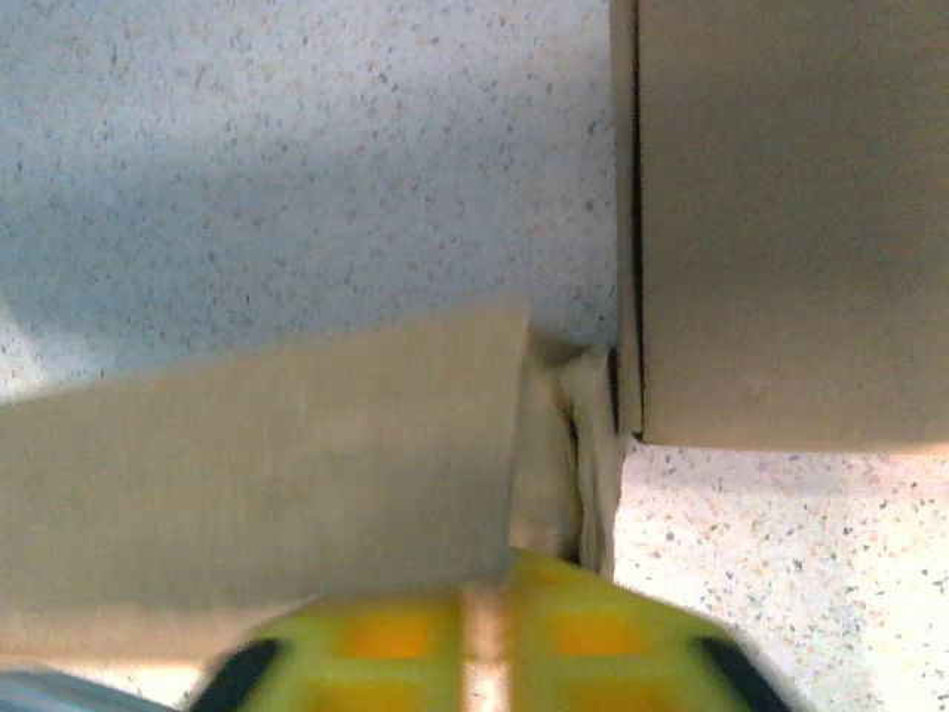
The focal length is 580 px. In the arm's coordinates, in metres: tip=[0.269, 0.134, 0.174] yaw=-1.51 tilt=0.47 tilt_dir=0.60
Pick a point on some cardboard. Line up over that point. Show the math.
Cardboard: pixel (795, 137)
Spot straight below the gripper: (580, 420)
Error right in the image ≈ 0.069 m
Error up in the image ≈ 0.097 m
Image right, in the arm's axes = (cos(yaw), sin(yaw)) = (cos(-1.51), sin(-1.51)) = (0.061, -0.998)
Image up, in the arm's axes = (-sin(yaw), cos(yaw)) = (0.998, 0.061)
Move = error right × image right + error up × image up = 0.069 × (0.061, -0.998) + 0.097 × (0.998, 0.061) = (0.101, -0.063) m
Goal = tip + move = (0.269, 0.134) + (0.101, -0.063) = (0.370, 0.071) m
Distance to move = √(0.101² + (-0.063)²) = 0.119 m
Already lined up (within 0.02 m)? 0.119 ≥ 0.02, so no
